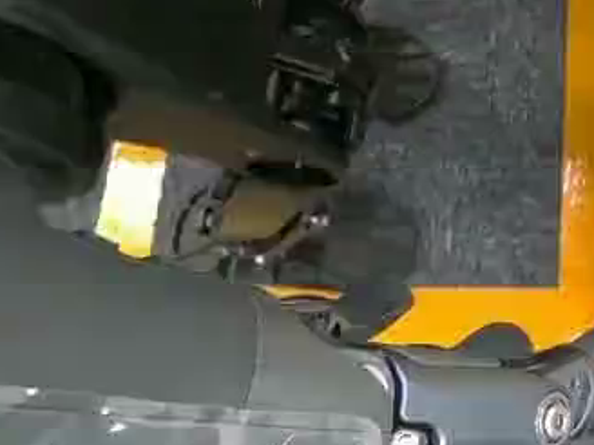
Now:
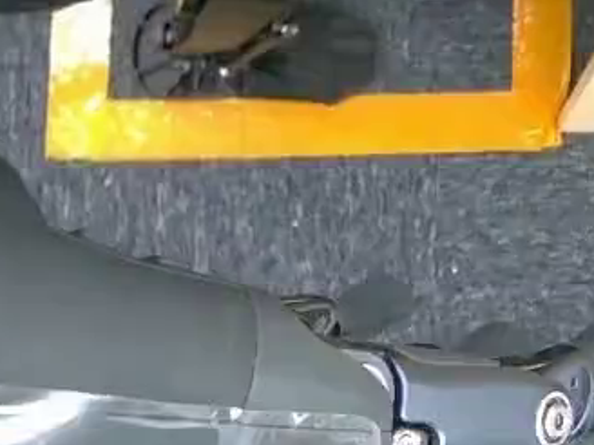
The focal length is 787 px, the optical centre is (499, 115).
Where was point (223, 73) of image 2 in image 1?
[259, 261]
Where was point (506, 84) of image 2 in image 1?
[553, 280]
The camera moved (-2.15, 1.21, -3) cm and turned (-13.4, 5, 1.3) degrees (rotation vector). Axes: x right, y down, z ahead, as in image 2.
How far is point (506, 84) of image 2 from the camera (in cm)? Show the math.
Match in image 1: (553, 280)
Lens distortion: small
Without the rotation = (553, 280) rotated by (13.4, -5, -1.3) degrees = (485, 93)
Disparity in x = 485 - 506 = -21 px
Pixels from centre = 485 - 499 = -14 px
Depth = (focal length · move right - pixels from centre · move ahead) / disparity = (787 · (-2.15) - (-14) · (-3)) / (-21) = (-1692.05 - 42) / (-21) = -1734.05 / (-21) = 82.6 cm
